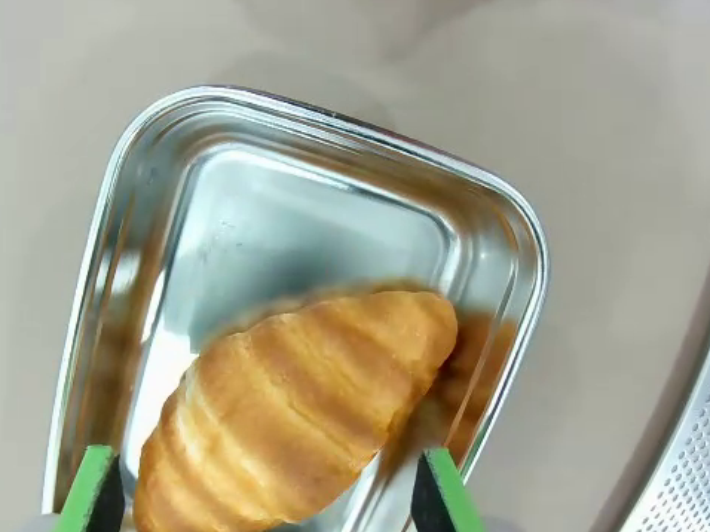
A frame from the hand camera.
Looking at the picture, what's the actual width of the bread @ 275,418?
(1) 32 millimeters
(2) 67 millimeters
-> (2)
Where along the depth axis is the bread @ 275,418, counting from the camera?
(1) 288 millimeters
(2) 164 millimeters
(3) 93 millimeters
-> (2)
